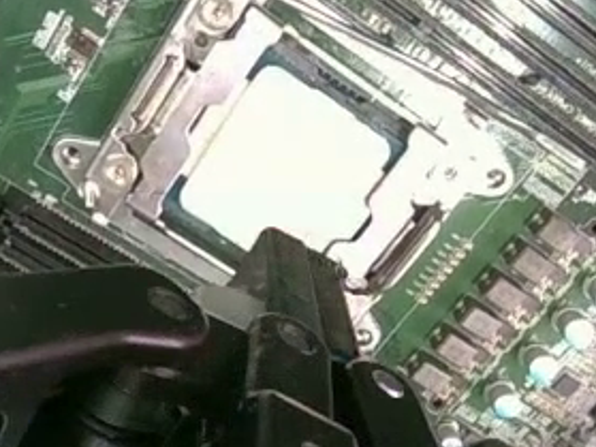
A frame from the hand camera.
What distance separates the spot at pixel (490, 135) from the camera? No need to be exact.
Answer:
It's 9 inches away.
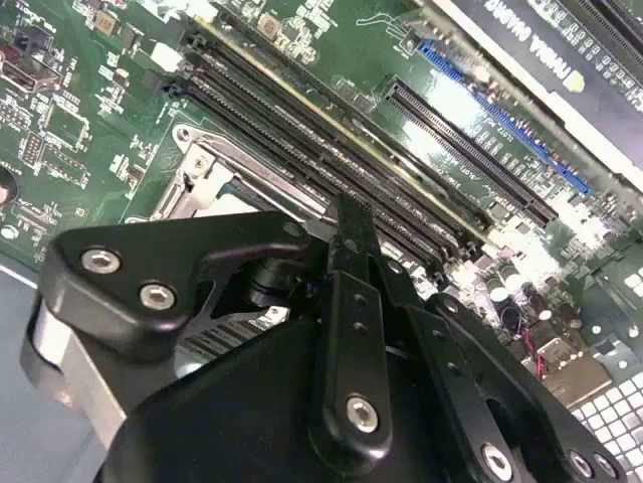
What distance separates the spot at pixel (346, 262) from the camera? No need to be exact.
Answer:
It's 4 inches away.
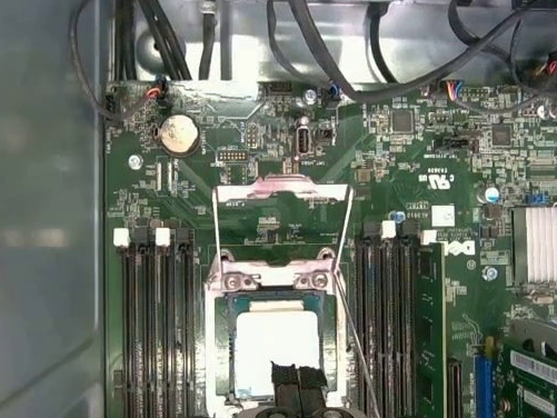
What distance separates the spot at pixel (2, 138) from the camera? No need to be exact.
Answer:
It's 5 inches away.
